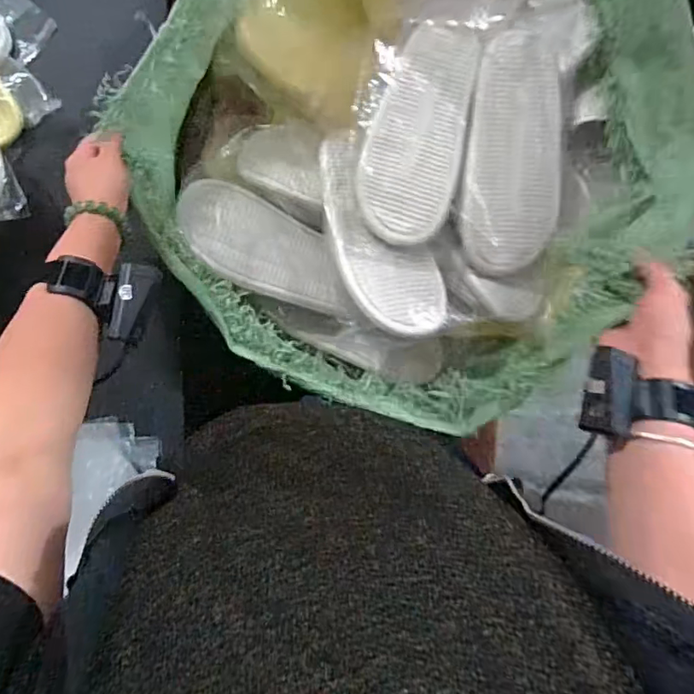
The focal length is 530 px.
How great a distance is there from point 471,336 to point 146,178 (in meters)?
0.431

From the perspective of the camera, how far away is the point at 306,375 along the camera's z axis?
60.8 cm

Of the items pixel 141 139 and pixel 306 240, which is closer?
pixel 141 139

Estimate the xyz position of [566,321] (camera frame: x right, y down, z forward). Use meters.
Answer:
(0.211, -0.032, 0.579)

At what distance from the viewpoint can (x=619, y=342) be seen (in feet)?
1.755

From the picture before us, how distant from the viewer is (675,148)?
2.074 feet

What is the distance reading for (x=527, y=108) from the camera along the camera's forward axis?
596 millimetres

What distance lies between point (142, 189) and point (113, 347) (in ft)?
0.613

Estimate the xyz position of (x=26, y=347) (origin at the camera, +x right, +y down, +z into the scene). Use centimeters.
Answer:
(-23.3, 0.0, 35.2)

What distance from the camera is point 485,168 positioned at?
59.9 cm

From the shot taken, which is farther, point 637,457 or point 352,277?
point 352,277

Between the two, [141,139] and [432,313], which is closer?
[141,139]

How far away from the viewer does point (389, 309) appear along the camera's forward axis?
1.933 ft

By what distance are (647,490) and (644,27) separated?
45.9 cm

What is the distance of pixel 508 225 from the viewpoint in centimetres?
61.2

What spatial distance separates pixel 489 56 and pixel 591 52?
0.404 ft

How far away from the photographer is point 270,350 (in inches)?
23.81

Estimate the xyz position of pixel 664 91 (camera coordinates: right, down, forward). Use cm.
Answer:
(33.2, -27.9, 60.9)

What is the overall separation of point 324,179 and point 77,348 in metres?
0.354

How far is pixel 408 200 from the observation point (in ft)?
1.953

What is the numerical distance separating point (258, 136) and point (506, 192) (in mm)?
299
